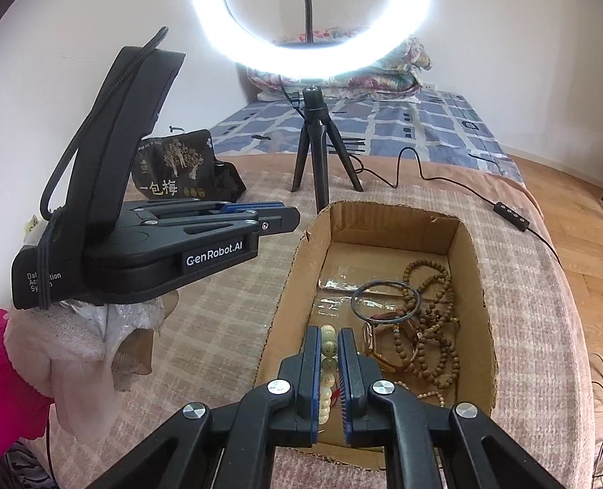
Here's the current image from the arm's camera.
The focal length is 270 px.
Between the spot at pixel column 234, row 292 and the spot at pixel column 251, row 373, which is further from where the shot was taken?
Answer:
I think the spot at pixel column 234, row 292.
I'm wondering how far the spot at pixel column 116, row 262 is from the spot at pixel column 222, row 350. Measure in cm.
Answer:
Best guess: 21.4 centimetres.
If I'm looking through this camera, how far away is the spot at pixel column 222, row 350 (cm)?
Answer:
Estimated at 26.5 centimetres.
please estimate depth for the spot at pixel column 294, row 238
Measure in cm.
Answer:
Roughly 38.0 centimetres from the viewpoint.
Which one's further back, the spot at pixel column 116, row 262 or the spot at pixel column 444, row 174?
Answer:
I think the spot at pixel column 444, row 174.
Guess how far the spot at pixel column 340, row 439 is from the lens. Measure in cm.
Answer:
Somewhere near 18.1 centimetres.
